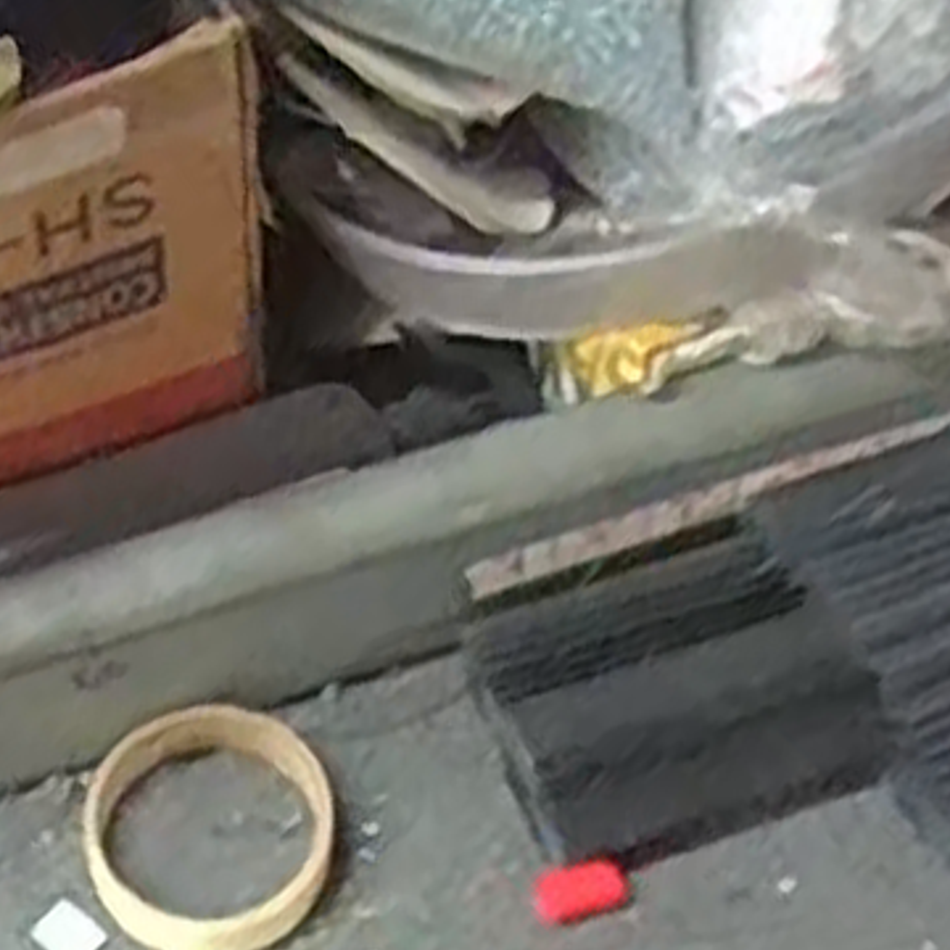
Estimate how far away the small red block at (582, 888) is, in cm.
62.6
